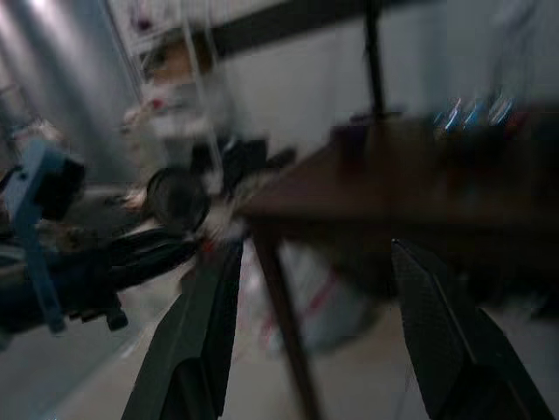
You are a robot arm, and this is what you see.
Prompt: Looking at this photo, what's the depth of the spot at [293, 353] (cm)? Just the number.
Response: 76.4

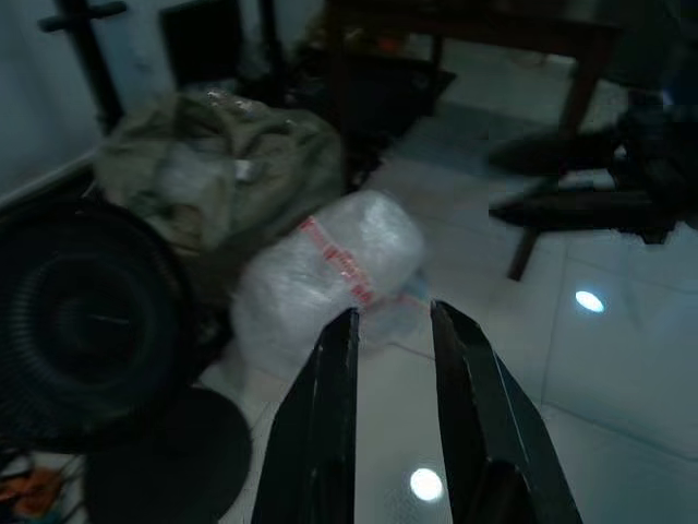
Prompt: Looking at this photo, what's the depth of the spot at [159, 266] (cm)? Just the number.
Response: 62.6

